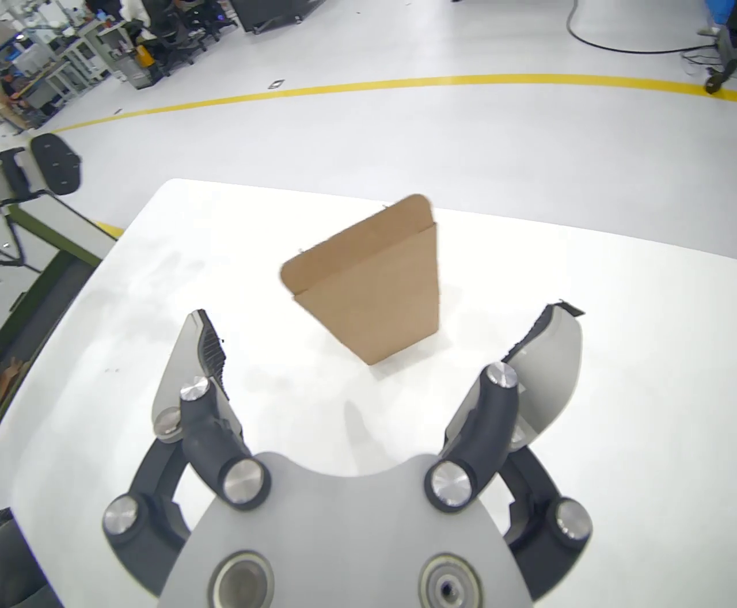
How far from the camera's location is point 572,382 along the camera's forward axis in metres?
0.07

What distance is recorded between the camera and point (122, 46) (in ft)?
7.35

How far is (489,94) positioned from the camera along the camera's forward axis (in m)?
1.34

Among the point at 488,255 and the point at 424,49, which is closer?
the point at 488,255

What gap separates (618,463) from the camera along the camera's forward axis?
18.3 cm

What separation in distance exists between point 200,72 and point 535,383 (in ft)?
11.19

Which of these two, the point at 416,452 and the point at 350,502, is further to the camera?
the point at 416,452

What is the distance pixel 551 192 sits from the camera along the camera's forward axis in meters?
1.00

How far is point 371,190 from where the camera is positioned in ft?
4.03

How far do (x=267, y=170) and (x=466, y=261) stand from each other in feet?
4.76

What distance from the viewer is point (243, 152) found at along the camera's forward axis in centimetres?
159.3

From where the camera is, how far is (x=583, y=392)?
0.689 ft

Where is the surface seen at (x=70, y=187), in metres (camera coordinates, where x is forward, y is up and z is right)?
(0.261, 0.106, -0.300)

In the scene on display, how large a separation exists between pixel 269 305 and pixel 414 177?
106.3 cm

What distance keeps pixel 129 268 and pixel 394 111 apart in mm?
1475

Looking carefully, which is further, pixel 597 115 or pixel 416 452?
pixel 597 115

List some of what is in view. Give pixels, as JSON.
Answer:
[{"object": "carton", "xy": [368, 293]}]

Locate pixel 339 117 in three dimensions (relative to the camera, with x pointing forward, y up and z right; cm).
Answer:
(153.0, 98.2, -12.3)
